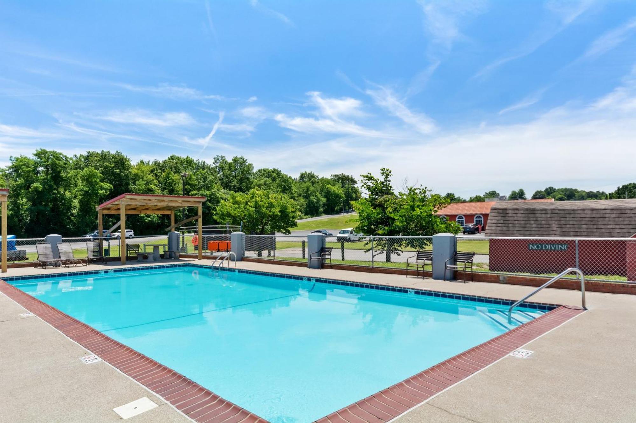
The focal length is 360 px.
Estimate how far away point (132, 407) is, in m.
3.016
